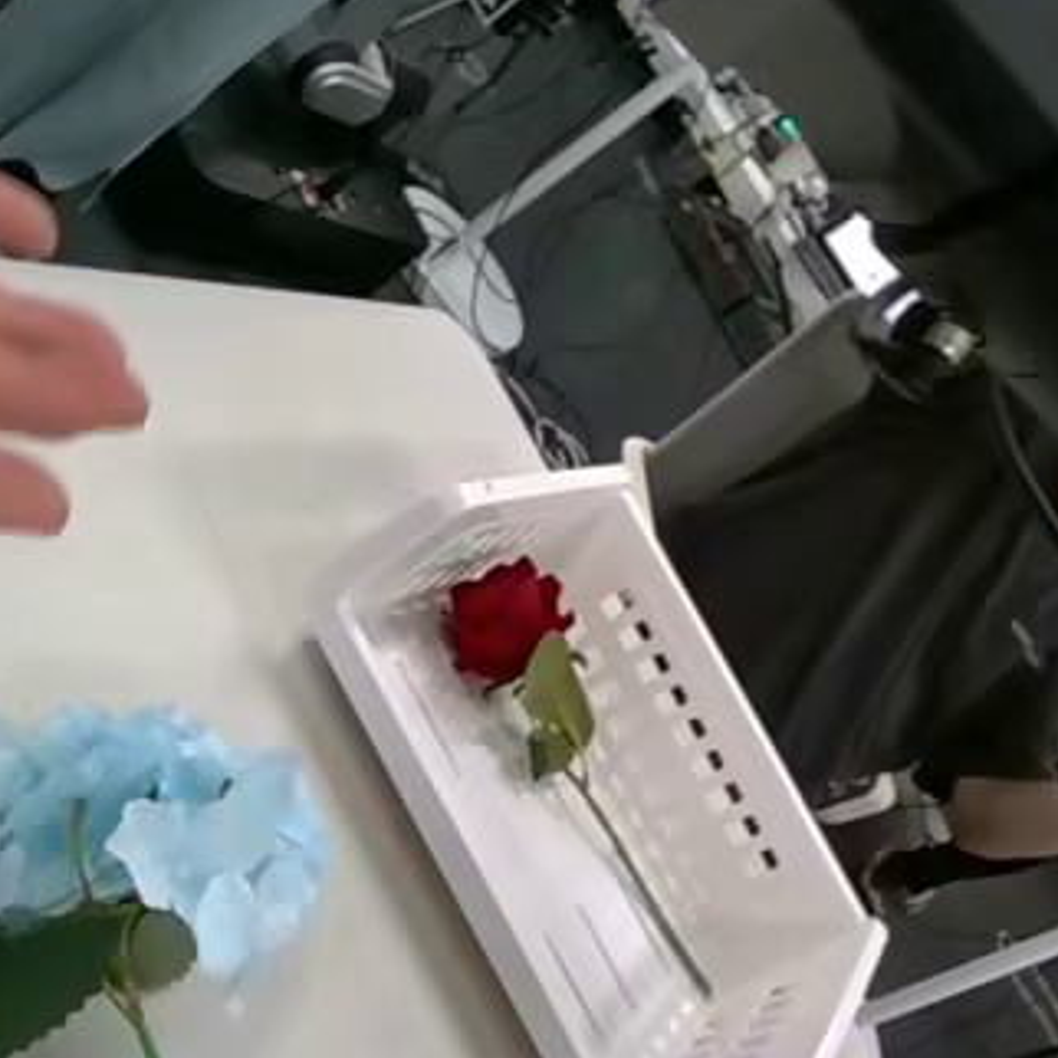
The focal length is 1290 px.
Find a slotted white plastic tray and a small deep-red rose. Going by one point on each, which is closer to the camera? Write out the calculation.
Slotted white plastic tray: pixel (786, 957), depth ≈ 86.7 cm
Small deep-red rose: pixel (491, 629), depth ≈ 76.1 cm
Comparison: 76.1 < 86.7
Answer: small deep-red rose
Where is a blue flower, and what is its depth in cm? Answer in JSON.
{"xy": [244, 855], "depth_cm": 44.0}
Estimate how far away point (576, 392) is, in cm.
313.6
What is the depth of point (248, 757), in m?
0.487
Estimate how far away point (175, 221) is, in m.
2.085
